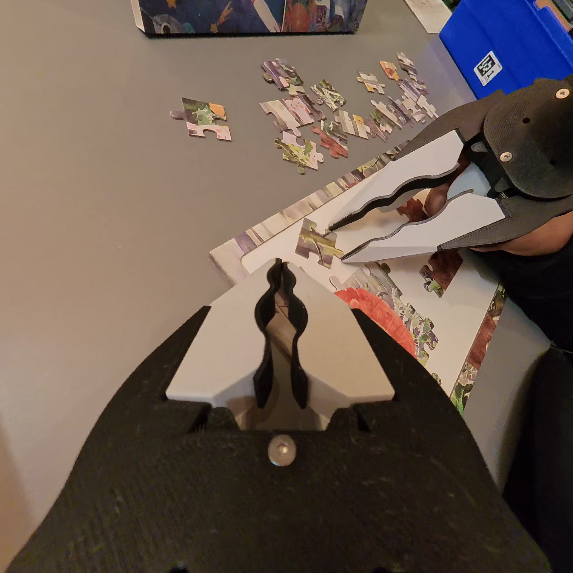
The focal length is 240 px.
> the spot at pixel 39,416 further than 78 millimeters from cam
Write 1 for yes and 0 for no.
1
> I'd like to know how much farther the spot at pixel 143,57 is than the spot at pixel 33,331 from where the camera is.
I'd say 70 millimeters.
> For the spot at pixel 199,96 and the spot at pixel 527,416, which is farther from the camera?
The spot at pixel 527,416, it's more distant.
> Estimate the distance between the camera and the spot at pixel 215,88.
198 millimeters or so.
> I'm checking: the spot at pixel 44,336 further than 40 millimeters from the camera? Write 1 for yes and 0 for no.
1
> how far apart the spot at pixel 199,96 and the spot at pixel 44,336
roughly 193 millimeters
